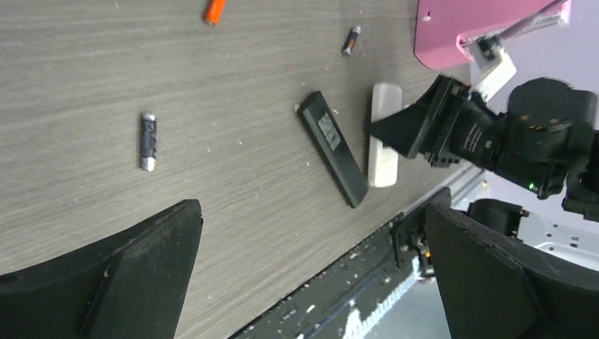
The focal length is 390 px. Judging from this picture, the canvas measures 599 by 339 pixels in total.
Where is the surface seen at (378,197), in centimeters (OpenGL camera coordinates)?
(11.0, -3.9, -53.4)

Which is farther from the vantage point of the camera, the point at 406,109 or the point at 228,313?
the point at 406,109

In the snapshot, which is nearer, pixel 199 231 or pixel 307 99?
pixel 199 231

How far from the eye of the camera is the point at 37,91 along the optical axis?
24.6 centimetres

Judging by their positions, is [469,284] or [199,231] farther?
[199,231]

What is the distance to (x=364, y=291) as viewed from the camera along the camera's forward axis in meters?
0.514

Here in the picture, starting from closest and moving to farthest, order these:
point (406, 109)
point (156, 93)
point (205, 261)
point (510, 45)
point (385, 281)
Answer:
point (156, 93) < point (205, 261) < point (406, 109) < point (385, 281) < point (510, 45)

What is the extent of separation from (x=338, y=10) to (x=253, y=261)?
11.86 inches

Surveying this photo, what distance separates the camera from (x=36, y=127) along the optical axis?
9.71 inches

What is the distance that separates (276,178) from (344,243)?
0.144 metres

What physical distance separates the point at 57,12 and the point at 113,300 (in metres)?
0.236

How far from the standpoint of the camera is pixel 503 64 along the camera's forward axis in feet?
1.309

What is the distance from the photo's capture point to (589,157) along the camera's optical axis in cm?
32.7

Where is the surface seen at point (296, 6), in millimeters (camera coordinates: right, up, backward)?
(-2, 171, -400)

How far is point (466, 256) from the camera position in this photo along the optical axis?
0.105 metres

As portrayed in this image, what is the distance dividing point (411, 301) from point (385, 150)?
0.273 meters

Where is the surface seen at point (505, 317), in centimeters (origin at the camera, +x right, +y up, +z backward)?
(4.6, -3.3, -8.3)

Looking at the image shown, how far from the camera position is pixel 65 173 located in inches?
10.24

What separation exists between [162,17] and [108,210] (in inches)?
5.95

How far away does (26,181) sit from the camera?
0.245m

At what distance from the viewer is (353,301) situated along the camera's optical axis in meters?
0.497

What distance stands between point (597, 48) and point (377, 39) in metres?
0.430

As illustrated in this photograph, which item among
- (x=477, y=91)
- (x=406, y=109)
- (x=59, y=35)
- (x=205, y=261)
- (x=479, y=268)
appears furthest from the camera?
(x=406, y=109)
